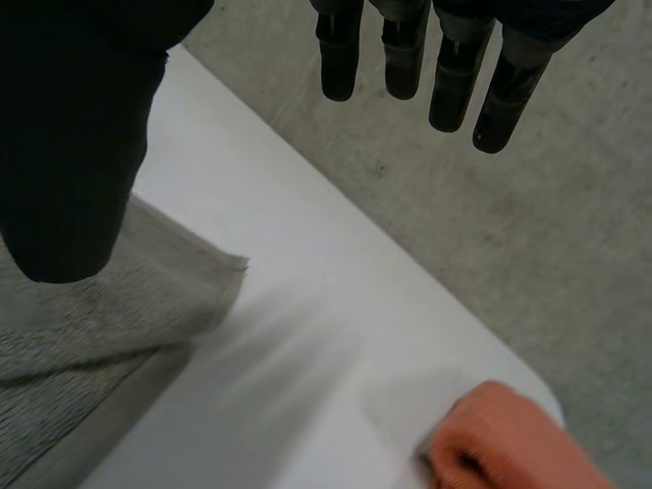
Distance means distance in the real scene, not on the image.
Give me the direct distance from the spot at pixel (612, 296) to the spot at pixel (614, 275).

32 mm

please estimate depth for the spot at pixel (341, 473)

253 mm

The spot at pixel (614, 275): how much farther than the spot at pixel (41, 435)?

388 mm

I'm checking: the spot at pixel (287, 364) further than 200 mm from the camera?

yes

